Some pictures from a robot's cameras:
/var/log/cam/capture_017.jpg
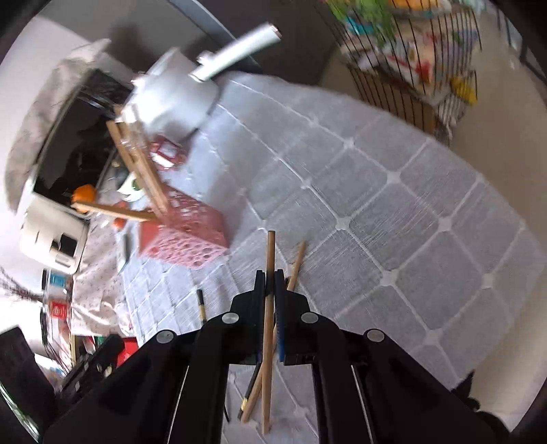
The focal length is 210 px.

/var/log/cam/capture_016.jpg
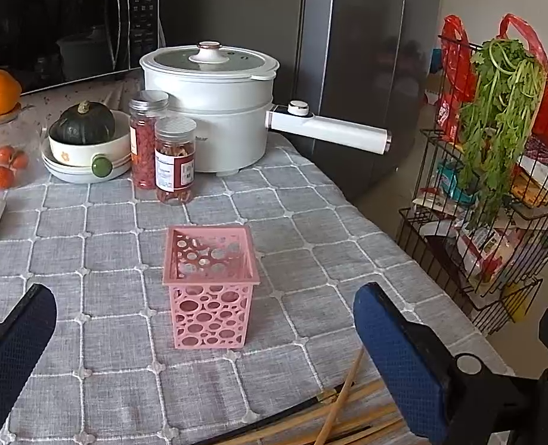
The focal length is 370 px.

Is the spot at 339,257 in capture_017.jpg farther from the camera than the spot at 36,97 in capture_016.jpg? no
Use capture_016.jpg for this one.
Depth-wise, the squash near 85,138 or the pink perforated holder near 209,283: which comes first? the pink perforated holder
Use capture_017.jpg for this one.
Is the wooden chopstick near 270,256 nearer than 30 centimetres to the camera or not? yes
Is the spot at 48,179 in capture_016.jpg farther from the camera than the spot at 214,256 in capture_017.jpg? yes
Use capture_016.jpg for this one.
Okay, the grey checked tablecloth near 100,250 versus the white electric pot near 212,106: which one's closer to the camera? the grey checked tablecloth
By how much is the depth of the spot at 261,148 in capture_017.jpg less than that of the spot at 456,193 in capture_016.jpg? 30.5 centimetres
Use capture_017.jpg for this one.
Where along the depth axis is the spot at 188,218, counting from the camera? about 24.0 centimetres
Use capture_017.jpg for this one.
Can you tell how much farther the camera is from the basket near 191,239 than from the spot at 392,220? about 6.2 centimetres
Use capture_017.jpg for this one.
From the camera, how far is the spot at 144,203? about 48.8 centimetres
